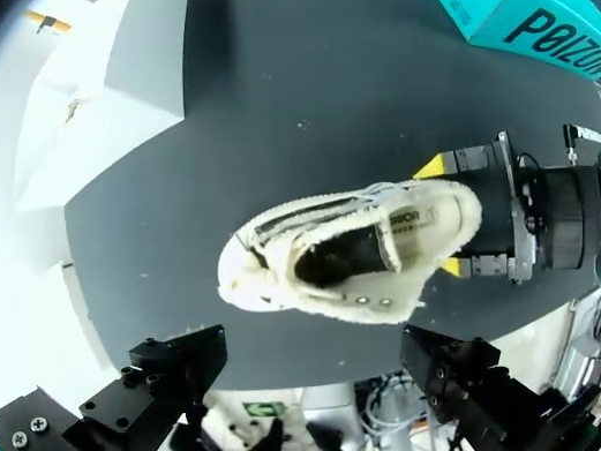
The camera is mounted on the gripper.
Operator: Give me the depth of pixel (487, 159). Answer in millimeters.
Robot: Roughly 162 millimeters from the viewpoint.
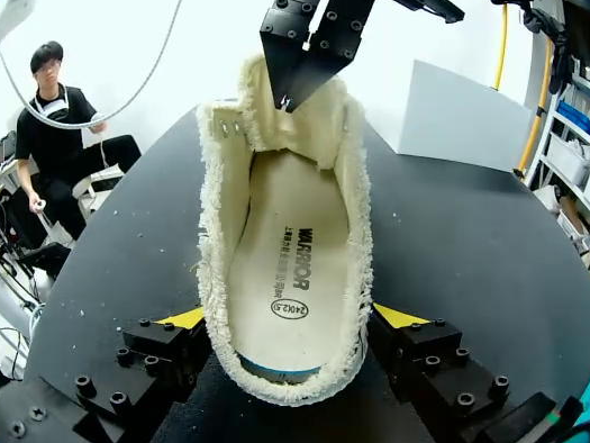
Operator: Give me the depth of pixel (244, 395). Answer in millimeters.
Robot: Roughly 95 millimeters from the viewpoint.
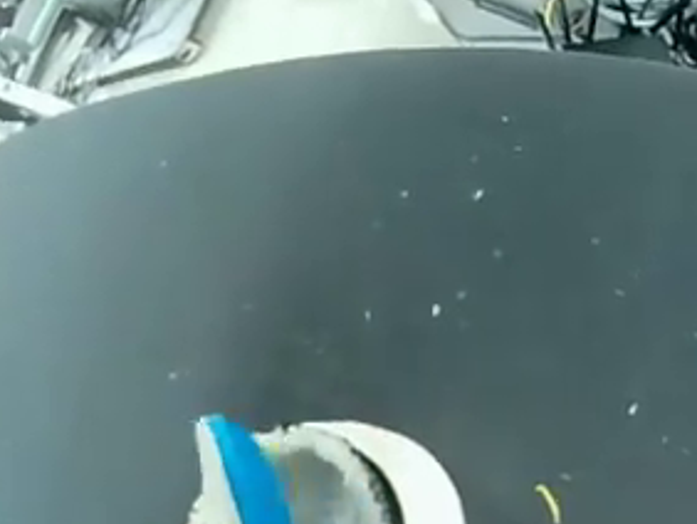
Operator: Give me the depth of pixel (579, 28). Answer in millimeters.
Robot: Roughly 804 millimeters from the viewpoint.
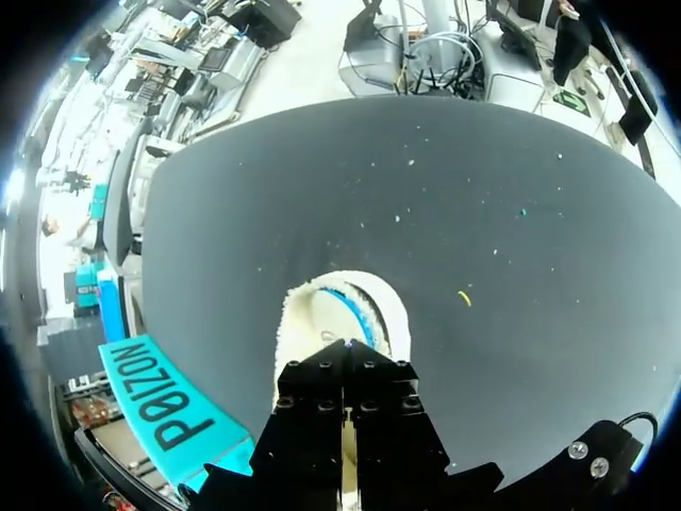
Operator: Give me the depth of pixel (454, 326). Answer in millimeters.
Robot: Roughly 138 millimeters from the viewpoint.
